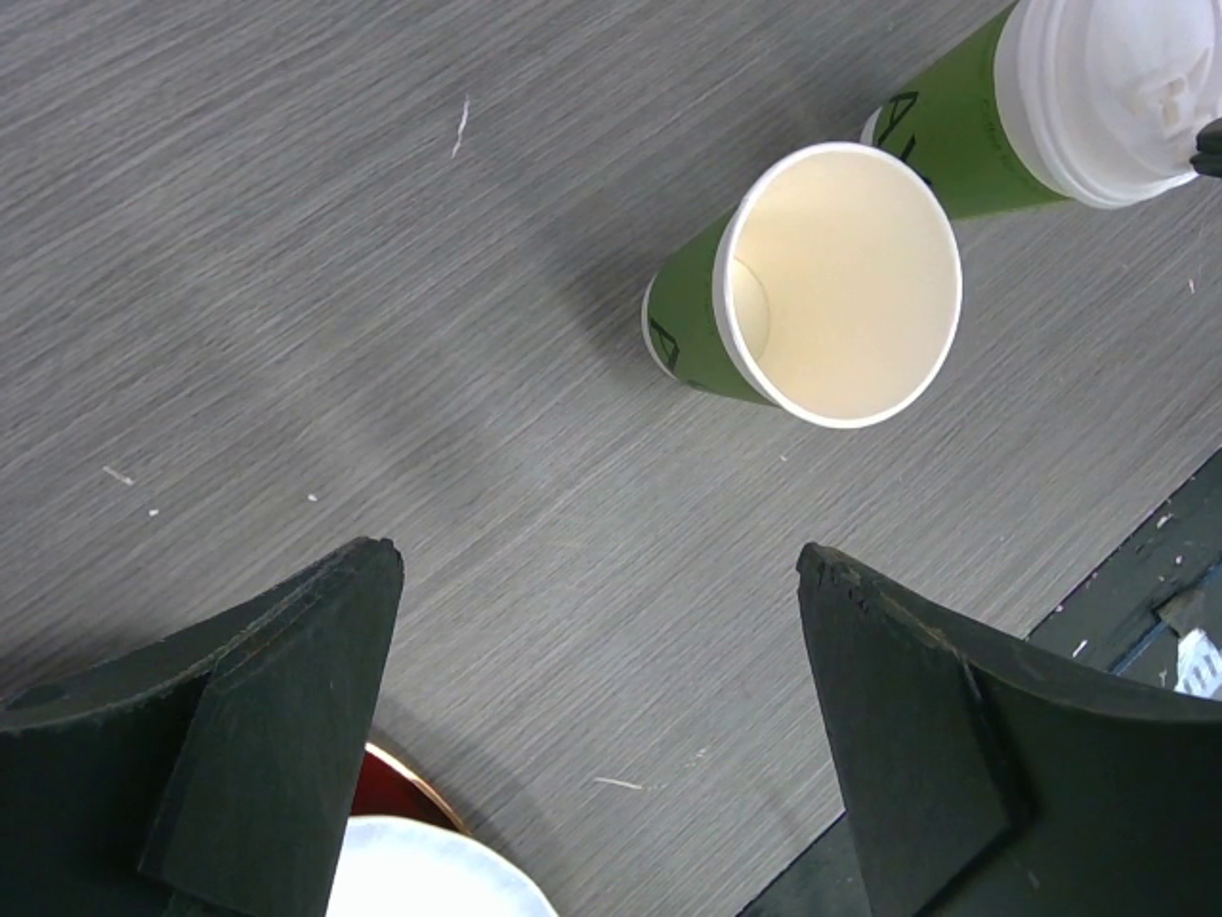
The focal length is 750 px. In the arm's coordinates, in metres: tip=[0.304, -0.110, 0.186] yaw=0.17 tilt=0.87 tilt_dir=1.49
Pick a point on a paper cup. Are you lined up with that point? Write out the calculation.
Paper cup: at (812, 304)
Going straight down, the gripper lands at: (482, 487)
Error right in the picture ≈ 0.128 m
Error up in the picture ≈ 0.075 m
Picture right, in the arm's axes = (cos(yaw), sin(yaw)) = (cos(0.17), sin(0.17)) = (0.986, 0.169)
Picture up, in the arm's axes = (-sin(yaw), cos(yaw)) = (-0.169, 0.986)
Move = error right * picture right + error up * picture up = 0.128 * (0.986, 0.169) + 0.075 * (-0.169, 0.986) = (0.114, 0.096) m
Target = tip + move = (0.304, -0.110) + (0.114, 0.096) = (0.418, -0.014) m
Length of the move = sqrt(0.114^2 + 0.096^2) = 0.149 m
Lined up (within 0.02 m)? 0.149 >= 0.02, so no
